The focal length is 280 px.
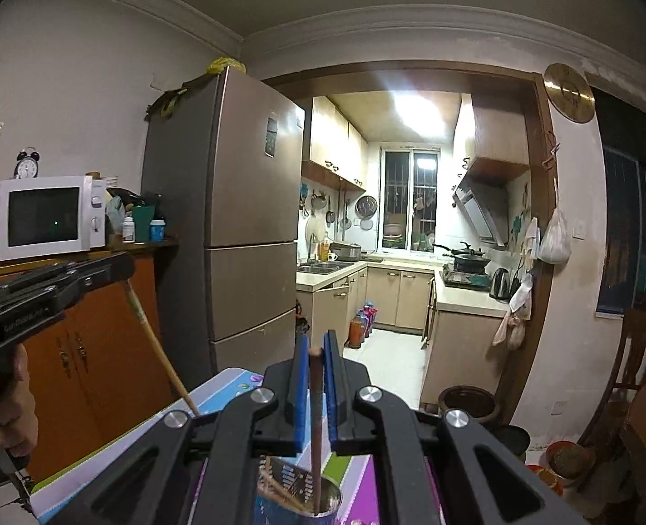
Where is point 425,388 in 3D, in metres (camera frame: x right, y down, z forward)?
(0.687, 0.835, 1.633)

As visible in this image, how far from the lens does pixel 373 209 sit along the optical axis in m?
3.504

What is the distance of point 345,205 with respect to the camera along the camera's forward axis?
3.623m

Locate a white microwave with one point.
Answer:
(50, 217)

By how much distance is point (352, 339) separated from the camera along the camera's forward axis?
268.2cm

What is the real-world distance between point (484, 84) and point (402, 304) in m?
2.436

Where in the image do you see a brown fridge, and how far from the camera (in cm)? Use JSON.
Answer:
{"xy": [243, 210], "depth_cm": 102.0}

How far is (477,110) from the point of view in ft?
4.277

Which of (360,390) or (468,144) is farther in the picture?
(468,144)

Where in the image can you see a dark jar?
[467,405]

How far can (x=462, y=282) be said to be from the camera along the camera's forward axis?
1.971 meters

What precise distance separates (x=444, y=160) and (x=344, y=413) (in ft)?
12.239

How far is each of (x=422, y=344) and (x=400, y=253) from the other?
1.250m

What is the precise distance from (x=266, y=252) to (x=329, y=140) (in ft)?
4.908

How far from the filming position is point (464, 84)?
119.8 cm

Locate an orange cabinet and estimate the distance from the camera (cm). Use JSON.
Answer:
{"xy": [102, 351], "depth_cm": 72.0}

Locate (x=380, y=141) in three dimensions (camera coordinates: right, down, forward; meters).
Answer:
(0.758, -1.595, 3.391)

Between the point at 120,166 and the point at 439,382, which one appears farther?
the point at 439,382

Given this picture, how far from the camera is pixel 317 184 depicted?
2.993m

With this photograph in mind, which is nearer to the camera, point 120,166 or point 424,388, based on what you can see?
point 120,166

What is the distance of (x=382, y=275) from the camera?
123.42 inches
